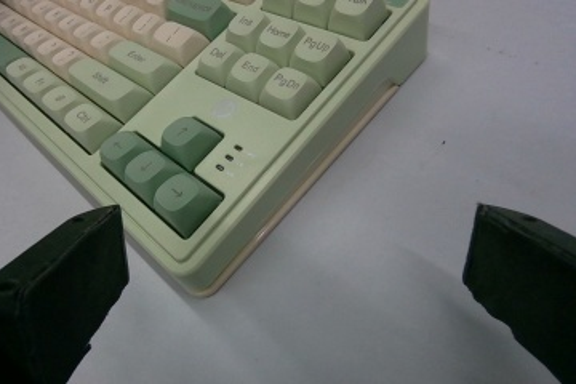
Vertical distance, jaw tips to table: 2 cm
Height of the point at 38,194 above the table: 0 cm
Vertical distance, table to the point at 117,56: 3 cm
